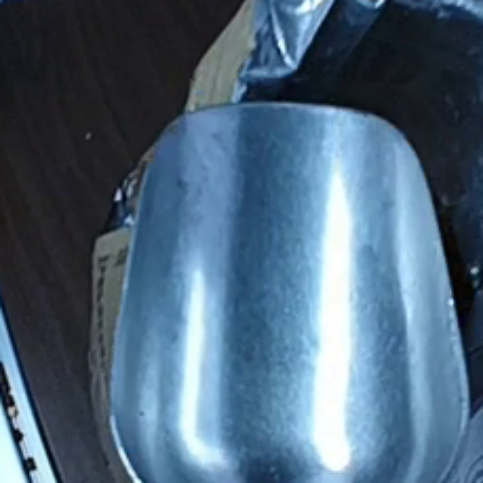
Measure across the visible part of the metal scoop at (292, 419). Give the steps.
True size ≈ 5.7 cm
Opposite edges: (112, 419), (467, 419)
Apparent size = 467 − 112 = 355 px
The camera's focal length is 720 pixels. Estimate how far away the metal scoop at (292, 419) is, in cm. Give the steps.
Depth = focal length × true size / apparent size = 720 × 5.7 / 355 = 11.6 cm
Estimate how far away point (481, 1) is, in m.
0.248
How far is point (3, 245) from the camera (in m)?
0.494
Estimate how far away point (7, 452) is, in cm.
41.2
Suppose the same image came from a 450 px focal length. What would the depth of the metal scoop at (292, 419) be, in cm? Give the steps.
Depth = focal length × true size / apparent size = 450 × 5.7 / 355 = 7.2 cm
